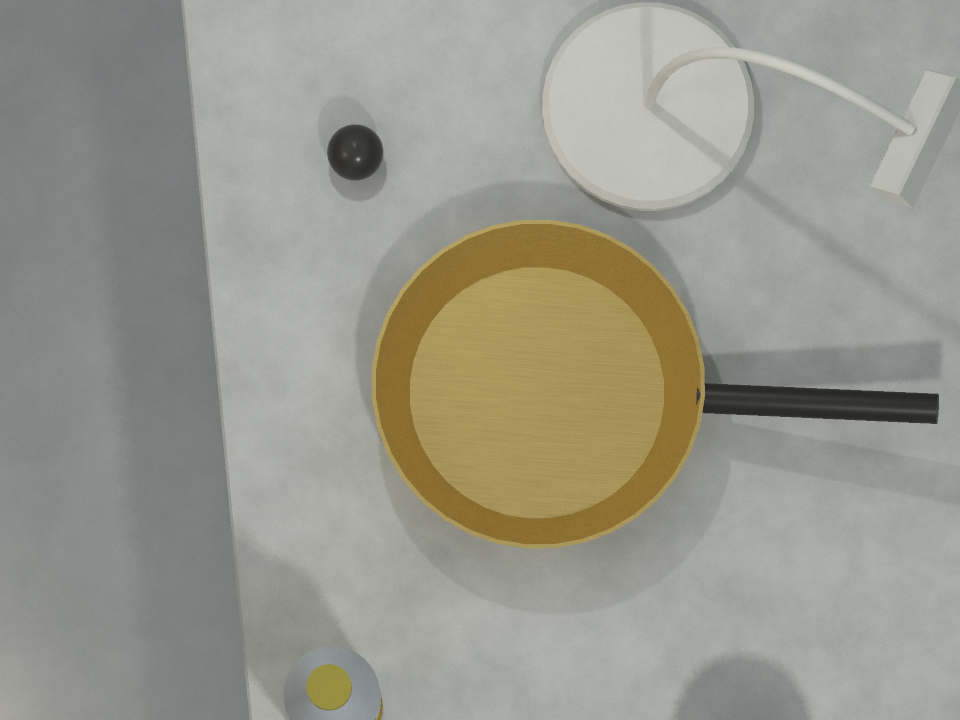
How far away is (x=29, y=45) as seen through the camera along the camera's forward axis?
3714 mm

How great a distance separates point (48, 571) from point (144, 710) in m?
0.162

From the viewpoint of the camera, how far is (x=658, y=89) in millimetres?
2733

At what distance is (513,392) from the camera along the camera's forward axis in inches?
109.14

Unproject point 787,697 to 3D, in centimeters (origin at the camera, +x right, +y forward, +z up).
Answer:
(22.1, 274.0, -24.3)

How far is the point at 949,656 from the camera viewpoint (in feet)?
9.010

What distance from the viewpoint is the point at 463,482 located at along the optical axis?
9.057 ft

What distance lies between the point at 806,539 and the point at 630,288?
0.730ft

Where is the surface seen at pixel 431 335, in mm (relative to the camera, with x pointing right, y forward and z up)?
(-35, 2779, 18)

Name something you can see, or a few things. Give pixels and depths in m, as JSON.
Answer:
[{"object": "pan", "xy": [559, 385], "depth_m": 2.773}]

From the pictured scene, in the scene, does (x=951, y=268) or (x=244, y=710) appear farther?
(x=244, y=710)

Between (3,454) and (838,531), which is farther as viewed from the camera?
(3,454)

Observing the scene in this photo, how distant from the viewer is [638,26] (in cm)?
280.5

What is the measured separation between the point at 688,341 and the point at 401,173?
0.818 feet

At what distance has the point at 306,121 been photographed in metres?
2.809

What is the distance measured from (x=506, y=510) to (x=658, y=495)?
11.6 cm

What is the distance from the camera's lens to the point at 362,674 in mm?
2581

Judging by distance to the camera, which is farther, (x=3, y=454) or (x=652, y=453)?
(x=3, y=454)
